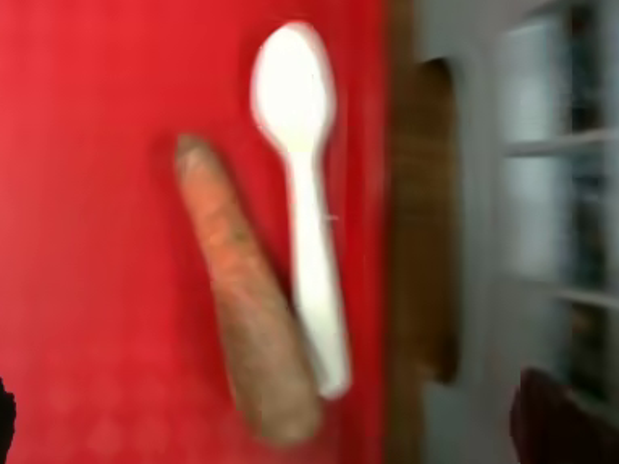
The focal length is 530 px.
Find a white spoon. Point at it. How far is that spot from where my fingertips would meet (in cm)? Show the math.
Where the fingertips would meet: pixel (263, 398), depth ≈ 9.5 cm
White spoon: pixel (291, 91), depth ≈ 23.1 cm
Forward = object depth − fingertip depth = 23.1 − 9.5 = 13.6 cm
Right of the fingertips ≈ 1.1 cm
Down from the fingertips ≈ -8.7 cm
Distance = √(forward² + right² + down²) = √(13.6² + 1.1² + (-8.7)²) = 16.2 cm
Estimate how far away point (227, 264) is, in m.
0.21
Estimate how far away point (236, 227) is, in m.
0.22
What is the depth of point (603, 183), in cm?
17.2
